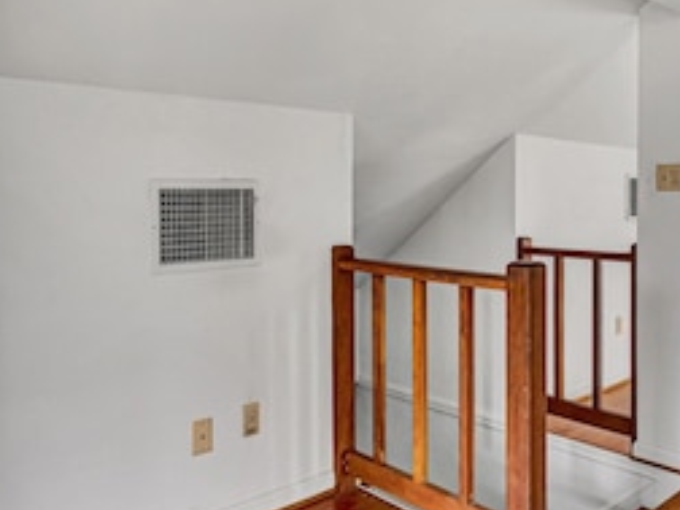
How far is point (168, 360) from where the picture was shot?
247 centimetres

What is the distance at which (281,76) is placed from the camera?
8.22 feet

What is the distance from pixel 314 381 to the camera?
2.87 meters

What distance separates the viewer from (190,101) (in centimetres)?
244

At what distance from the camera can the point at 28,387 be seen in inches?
86.3

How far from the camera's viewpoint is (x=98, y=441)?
2.33 m

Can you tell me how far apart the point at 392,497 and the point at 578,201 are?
7.24 feet

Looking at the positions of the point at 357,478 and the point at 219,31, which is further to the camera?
the point at 357,478

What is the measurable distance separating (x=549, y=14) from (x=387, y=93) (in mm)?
748

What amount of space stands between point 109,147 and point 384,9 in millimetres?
1008

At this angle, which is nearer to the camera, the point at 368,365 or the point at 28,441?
the point at 28,441

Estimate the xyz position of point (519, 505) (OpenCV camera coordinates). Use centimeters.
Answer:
(55, 74, 217)

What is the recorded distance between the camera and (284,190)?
2720mm

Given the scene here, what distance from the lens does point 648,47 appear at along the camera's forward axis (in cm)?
294

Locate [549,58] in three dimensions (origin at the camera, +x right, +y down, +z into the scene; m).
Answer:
(0.96, -0.90, 3.11)

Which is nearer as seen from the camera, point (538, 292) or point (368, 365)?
point (538, 292)

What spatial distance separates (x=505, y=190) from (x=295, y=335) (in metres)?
1.55

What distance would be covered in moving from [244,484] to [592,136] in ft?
9.16

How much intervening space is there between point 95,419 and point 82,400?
0.08 meters

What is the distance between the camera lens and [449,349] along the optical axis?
4066mm

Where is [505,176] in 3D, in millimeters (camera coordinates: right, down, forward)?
(900, -429, 3715)

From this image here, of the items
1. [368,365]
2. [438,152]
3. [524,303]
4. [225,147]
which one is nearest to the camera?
[524,303]

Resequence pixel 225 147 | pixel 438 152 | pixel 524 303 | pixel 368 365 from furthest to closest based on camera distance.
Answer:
pixel 368 365 → pixel 438 152 → pixel 225 147 → pixel 524 303
